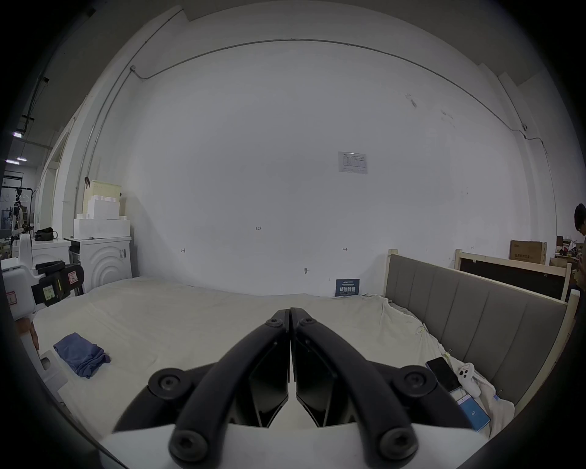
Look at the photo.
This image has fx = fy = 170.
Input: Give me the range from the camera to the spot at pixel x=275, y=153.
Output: Estimated at 1173 millimeters.
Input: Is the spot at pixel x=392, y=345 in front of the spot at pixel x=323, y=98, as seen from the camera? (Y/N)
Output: Y.
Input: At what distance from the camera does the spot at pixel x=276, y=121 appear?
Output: I'd say 1164 millimeters.
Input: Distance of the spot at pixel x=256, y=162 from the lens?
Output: Approximately 1180 millimeters.
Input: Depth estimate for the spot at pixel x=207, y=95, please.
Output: 1171 millimeters.
